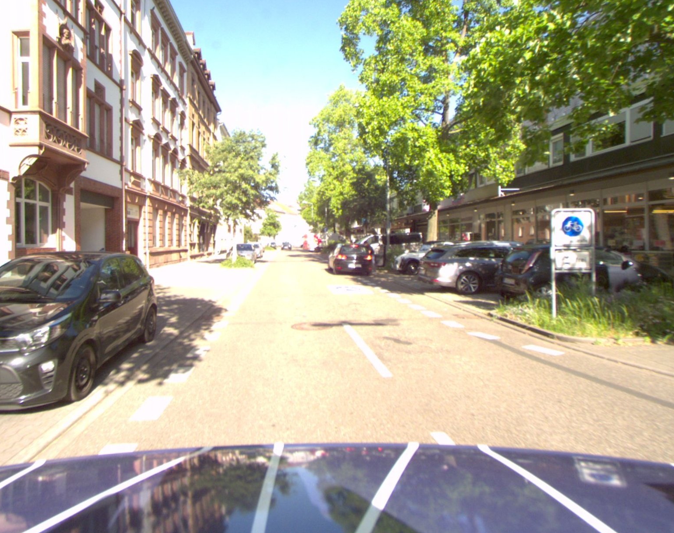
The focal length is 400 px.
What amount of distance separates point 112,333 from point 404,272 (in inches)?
630

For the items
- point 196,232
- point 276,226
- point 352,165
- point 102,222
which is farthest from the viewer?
point 276,226

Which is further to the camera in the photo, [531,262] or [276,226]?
[276,226]

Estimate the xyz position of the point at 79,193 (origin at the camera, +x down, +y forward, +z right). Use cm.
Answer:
(-267, 1326, -955)

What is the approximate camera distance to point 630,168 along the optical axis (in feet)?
56.7

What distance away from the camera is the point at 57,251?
12125 millimetres

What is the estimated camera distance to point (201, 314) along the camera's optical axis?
9300mm

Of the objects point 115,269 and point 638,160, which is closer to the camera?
point 115,269

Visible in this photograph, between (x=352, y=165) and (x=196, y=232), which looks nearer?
(x=196, y=232)

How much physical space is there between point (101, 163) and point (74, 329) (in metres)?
14.0

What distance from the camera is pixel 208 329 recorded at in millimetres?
7775

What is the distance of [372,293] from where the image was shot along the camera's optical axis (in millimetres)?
13101

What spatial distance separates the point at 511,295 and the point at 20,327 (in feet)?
32.5

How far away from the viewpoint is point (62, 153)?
10.9m

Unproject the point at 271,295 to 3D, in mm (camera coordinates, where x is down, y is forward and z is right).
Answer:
(908, 12512, -2195)

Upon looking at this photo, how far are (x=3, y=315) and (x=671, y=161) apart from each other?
19.6 m

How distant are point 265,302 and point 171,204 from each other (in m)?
16.9

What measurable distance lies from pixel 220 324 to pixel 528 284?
23.0ft

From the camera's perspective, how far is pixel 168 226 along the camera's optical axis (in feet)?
79.0

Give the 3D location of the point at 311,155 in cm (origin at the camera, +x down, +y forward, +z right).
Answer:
(-1286, 4522, -333)

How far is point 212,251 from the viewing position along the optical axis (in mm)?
39153

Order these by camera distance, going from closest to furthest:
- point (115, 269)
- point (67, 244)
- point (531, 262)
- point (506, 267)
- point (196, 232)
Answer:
point (115, 269), point (531, 262), point (506, 267), point (67, 244), point (196, 232)

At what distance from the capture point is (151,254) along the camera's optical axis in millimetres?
20839
